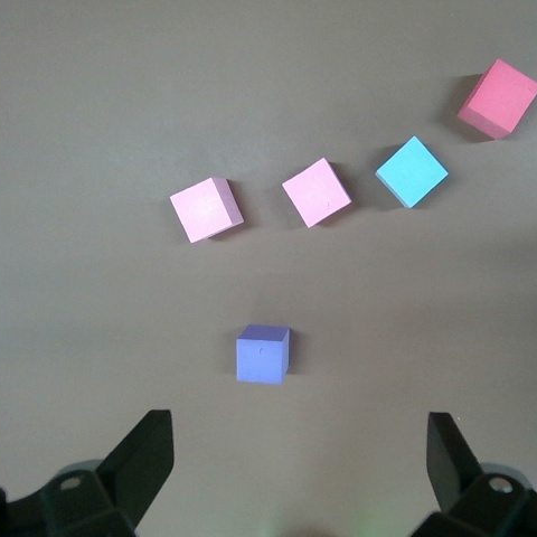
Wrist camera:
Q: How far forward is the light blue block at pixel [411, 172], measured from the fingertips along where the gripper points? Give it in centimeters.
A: 35.8 centimeters
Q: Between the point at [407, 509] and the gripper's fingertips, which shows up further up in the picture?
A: the gripper's fingertips
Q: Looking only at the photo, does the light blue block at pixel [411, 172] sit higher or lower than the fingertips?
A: higher
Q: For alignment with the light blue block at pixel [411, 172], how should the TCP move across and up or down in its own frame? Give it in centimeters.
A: right 10.8 centimeters / up 14.9 centimeters
